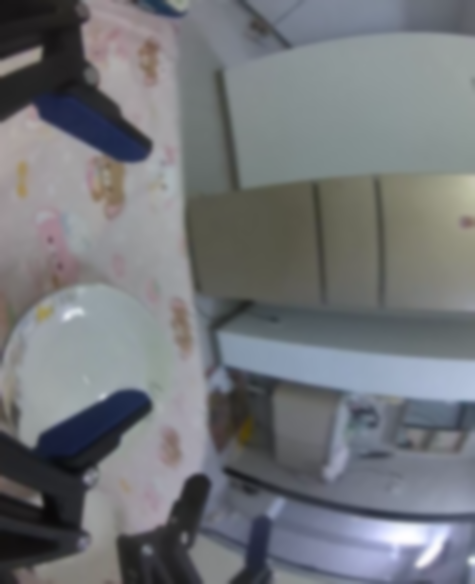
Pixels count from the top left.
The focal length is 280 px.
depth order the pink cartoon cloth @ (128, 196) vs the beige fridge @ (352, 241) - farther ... The beige fridge.
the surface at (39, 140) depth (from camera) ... 7.5 in.
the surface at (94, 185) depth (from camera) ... 10.2 in.
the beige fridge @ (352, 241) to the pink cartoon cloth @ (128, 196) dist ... 35.3 in.
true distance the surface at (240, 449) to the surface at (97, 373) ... 87.4 in.
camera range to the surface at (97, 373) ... 10.9 in.
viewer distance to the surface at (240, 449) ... 82.4 in.
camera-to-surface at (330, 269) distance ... 42.1 in.
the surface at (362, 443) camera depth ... 69.4 in.
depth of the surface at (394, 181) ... 32.3 in.
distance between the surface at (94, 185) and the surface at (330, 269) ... 38.2 in.
